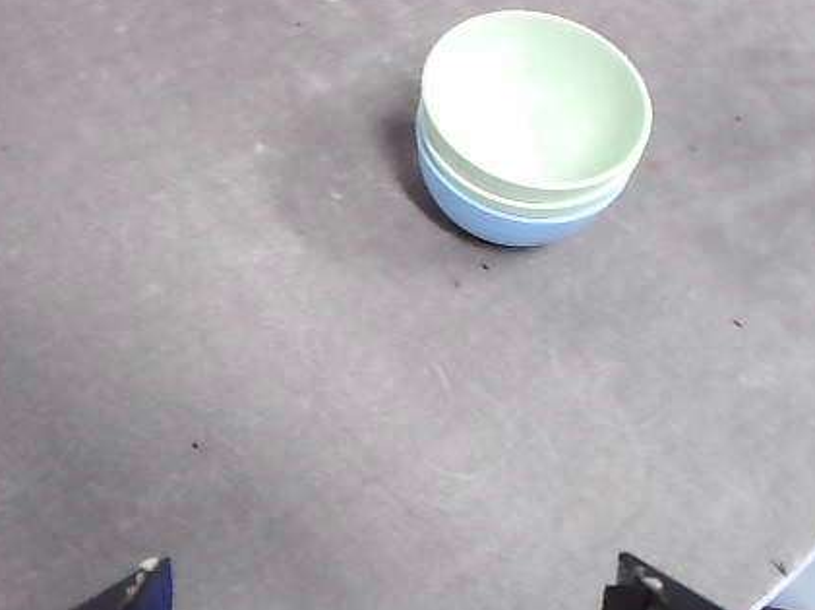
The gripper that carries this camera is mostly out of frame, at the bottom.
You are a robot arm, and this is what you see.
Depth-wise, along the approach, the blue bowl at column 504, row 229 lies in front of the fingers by 43.6 cm.
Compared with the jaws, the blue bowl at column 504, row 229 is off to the right.
